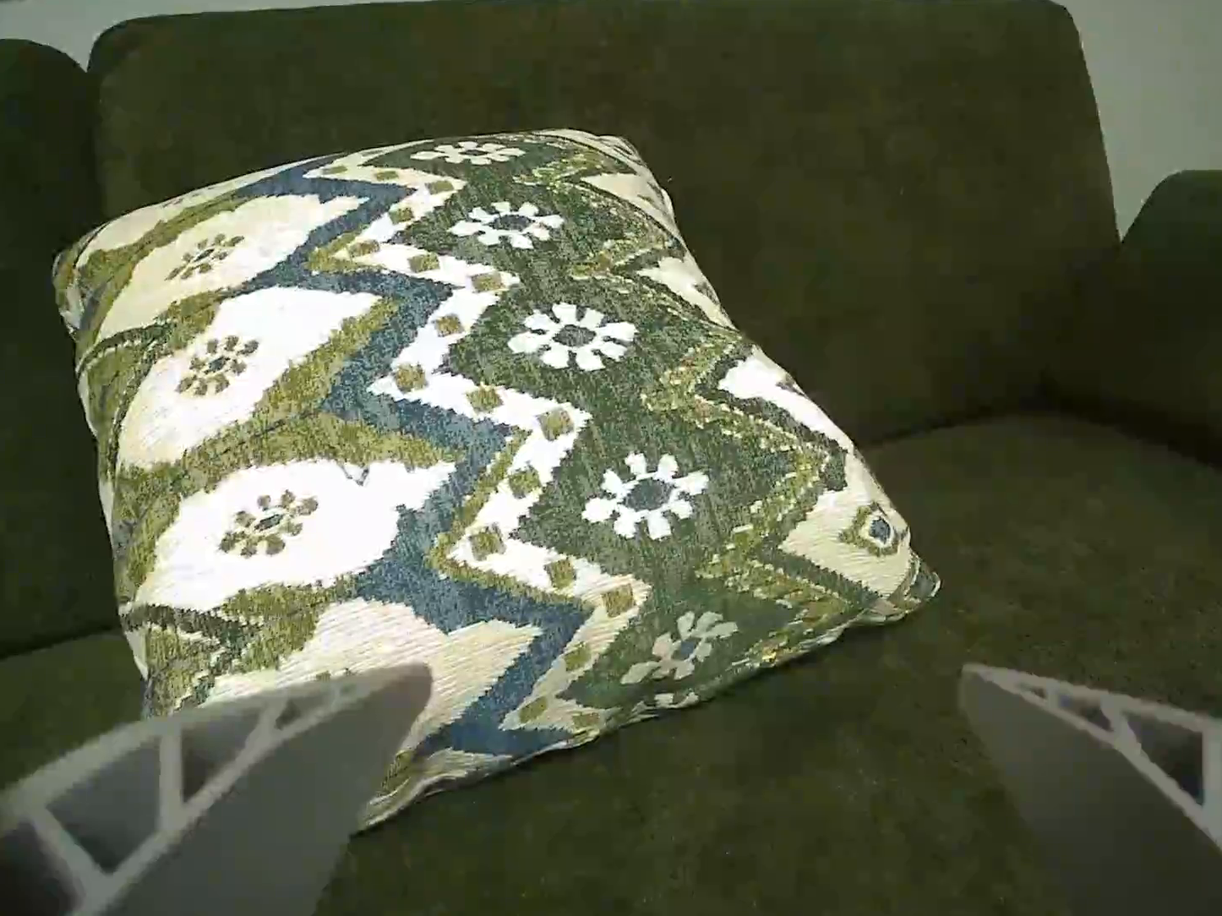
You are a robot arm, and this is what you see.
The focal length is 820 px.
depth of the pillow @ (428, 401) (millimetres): 360
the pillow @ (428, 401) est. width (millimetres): 326
